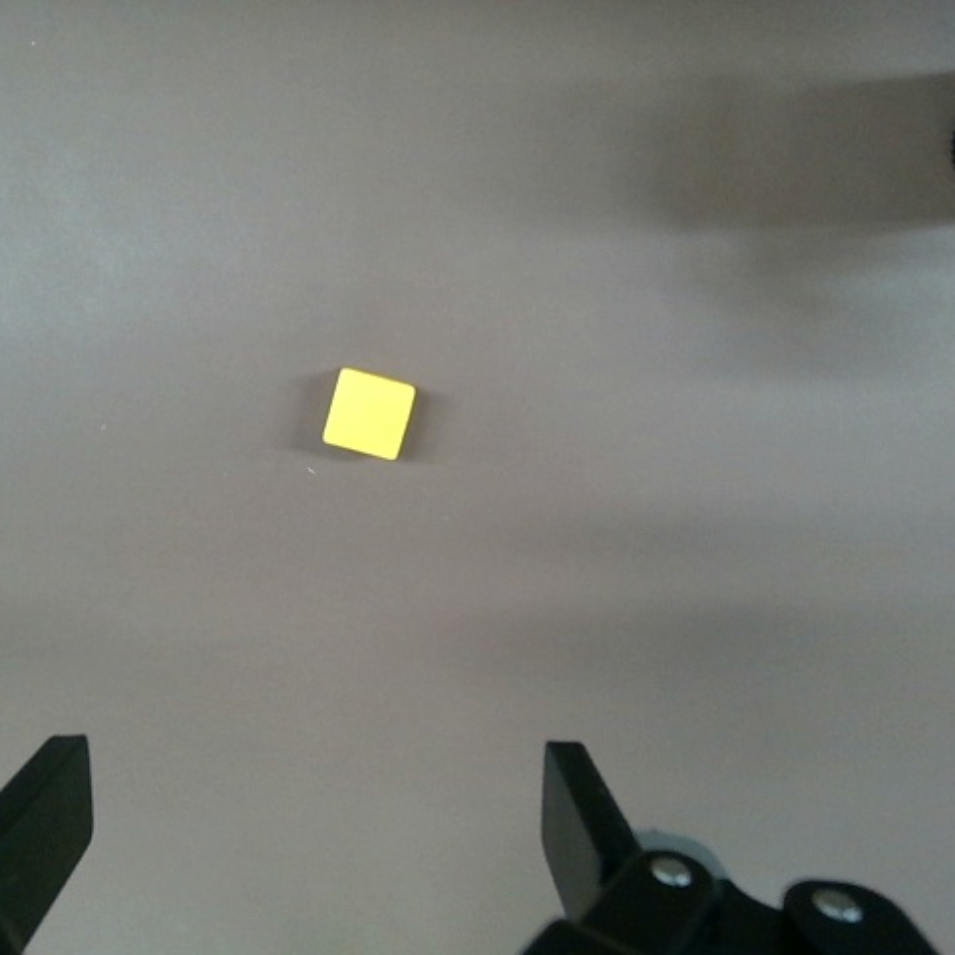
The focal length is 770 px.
Find the true width of the yellow block @ x=367, y=418. Measure in inches.
Answer:
Best guess: 2.0 inches.
How far is the yellow block @ x=367, y=418 from me, looking through this camera? Measure in inches.
Answer:
That's 19.6 inches.
